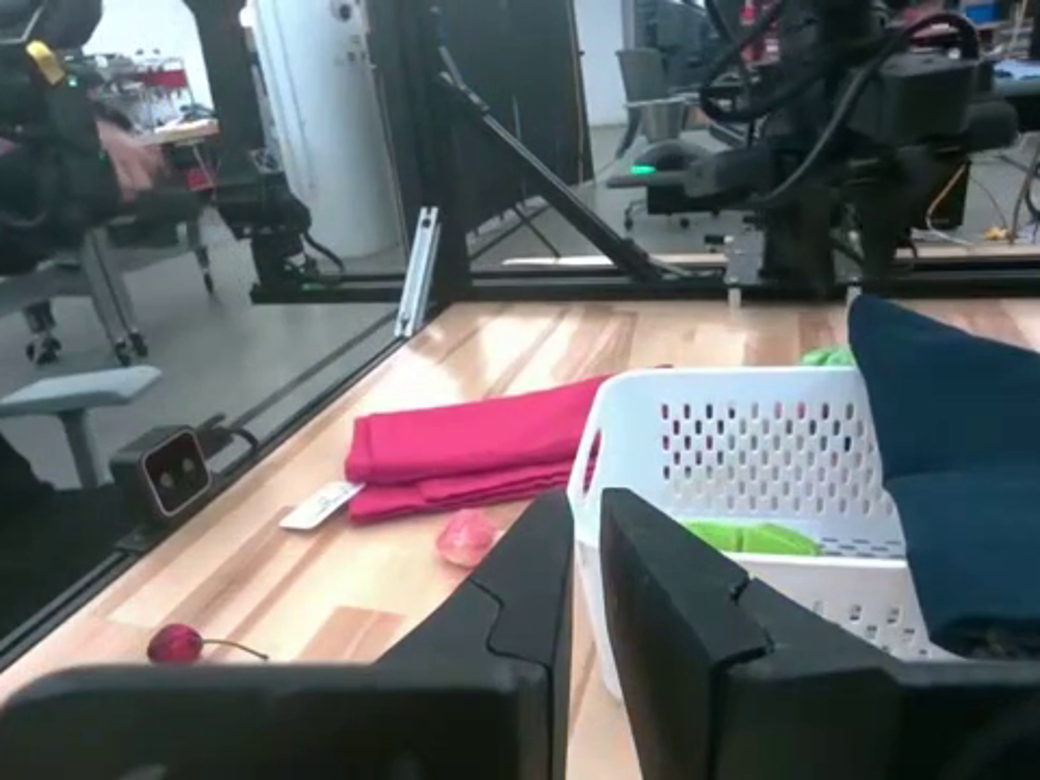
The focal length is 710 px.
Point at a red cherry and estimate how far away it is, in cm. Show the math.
Pixel: (176, 646)
Opposite edges: (148, 644), (202, 644)
Span in pixels = 202 - 148 = 54 px
Real span ≈ 2.3 cm
Depth = focal length · real span / span in pixels = 710 · 2.3 / 54 = 30.2 cm
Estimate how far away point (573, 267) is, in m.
0.81
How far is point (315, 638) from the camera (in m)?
0.33
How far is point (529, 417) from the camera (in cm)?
48.8
